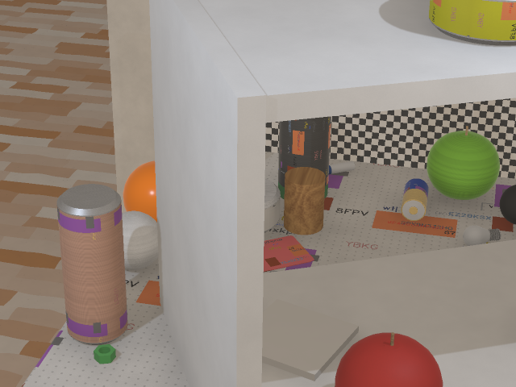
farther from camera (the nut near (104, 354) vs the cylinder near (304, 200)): the cylinder
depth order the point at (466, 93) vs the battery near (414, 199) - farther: the battery near (414, 199)
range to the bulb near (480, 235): 1093 millimeters
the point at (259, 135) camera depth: 634 millimeters
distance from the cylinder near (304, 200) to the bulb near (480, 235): 179 millimeters
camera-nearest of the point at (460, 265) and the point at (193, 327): the point at (193, 327)
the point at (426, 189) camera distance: 1176 millimeters
